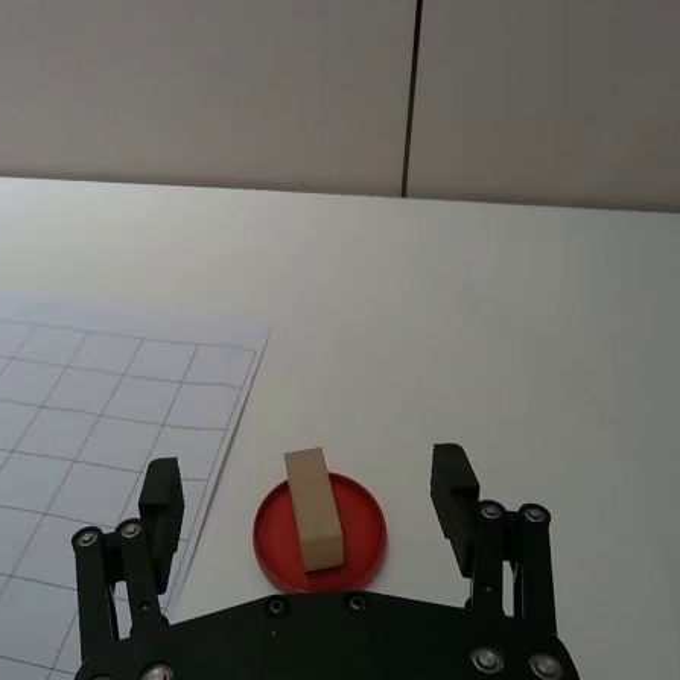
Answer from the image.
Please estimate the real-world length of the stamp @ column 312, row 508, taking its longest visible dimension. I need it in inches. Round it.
2 inches
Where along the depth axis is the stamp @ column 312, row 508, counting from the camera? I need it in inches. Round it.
10 inches
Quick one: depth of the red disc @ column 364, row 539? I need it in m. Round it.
0.29 metres
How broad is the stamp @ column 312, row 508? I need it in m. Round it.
0.02 metres
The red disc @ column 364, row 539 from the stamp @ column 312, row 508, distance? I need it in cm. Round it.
4 centimetres
